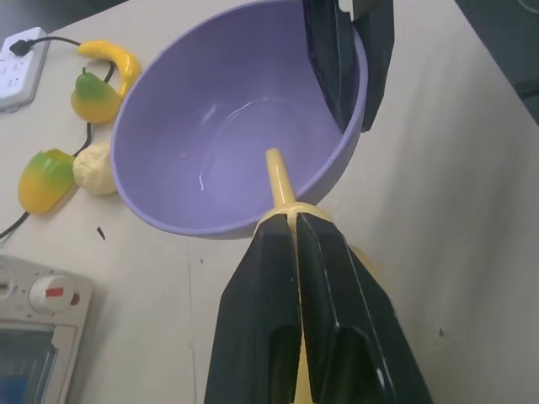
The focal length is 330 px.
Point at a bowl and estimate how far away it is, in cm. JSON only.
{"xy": [231, 93], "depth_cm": 19.9}
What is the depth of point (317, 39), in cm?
12.8
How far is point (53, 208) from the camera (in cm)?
45.0
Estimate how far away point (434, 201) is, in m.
0.30
